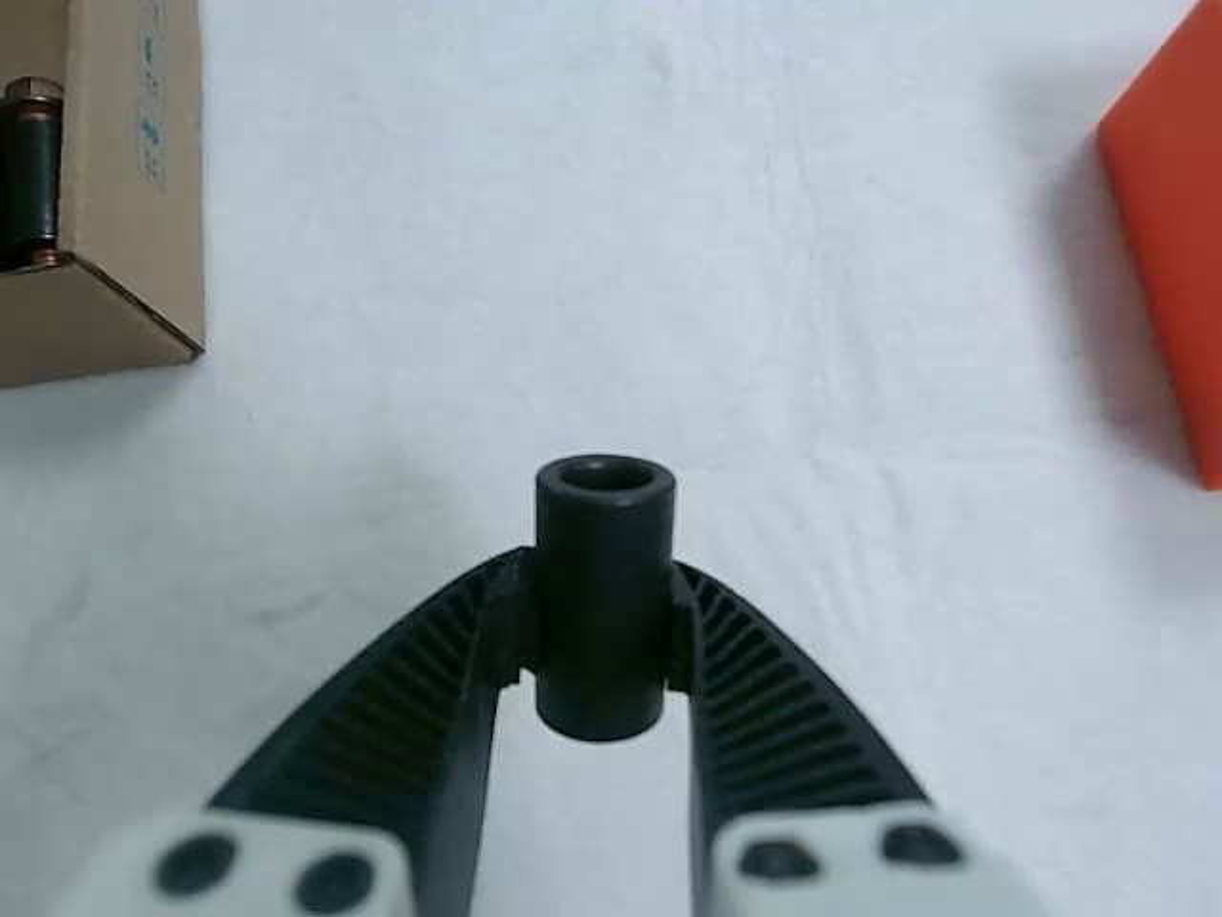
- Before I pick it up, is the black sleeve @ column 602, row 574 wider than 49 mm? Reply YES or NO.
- NO.
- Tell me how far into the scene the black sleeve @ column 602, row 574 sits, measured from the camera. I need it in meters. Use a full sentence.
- From where the picture was taken, the black sleeve @ column 602, row 574 is about 0.123 m away.
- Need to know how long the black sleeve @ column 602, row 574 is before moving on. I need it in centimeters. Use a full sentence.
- Based on the photo, the length of the black sleeve @ column 602, row 574 is estimated at 4.4 cm.
